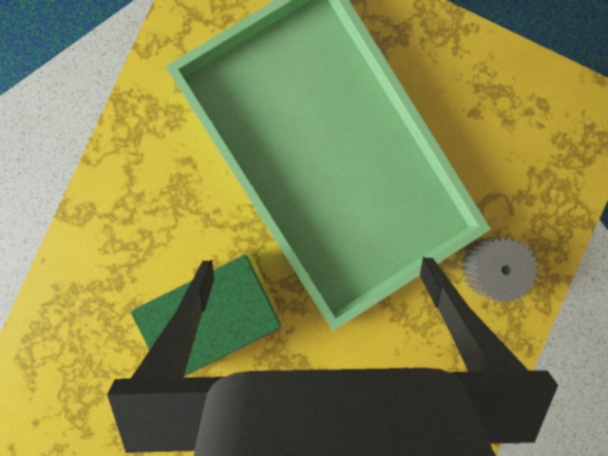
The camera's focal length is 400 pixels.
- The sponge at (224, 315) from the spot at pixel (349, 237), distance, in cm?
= 11.5
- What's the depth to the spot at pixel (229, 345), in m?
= 0.289
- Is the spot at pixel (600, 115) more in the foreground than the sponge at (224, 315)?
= no
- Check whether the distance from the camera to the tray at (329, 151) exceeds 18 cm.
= yes
